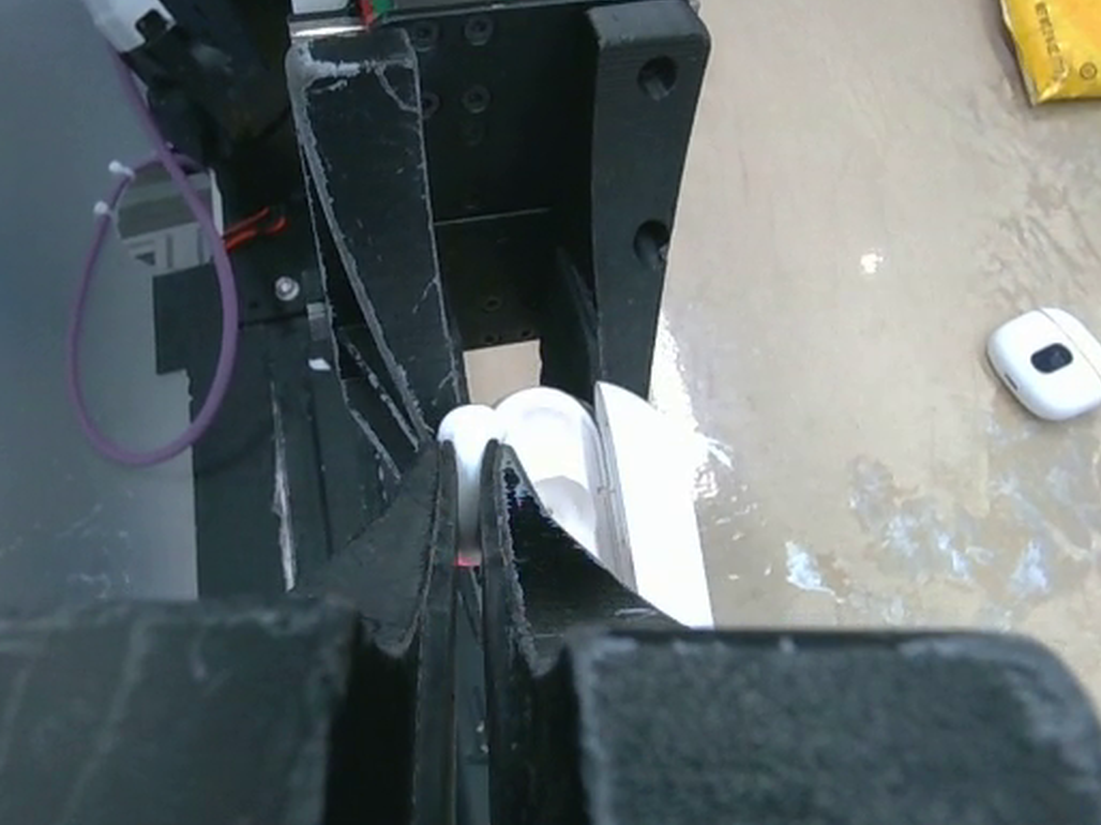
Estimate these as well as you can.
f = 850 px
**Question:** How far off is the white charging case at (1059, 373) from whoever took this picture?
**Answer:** about 394 millimetres

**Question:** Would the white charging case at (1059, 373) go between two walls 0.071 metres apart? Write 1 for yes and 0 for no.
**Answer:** 1

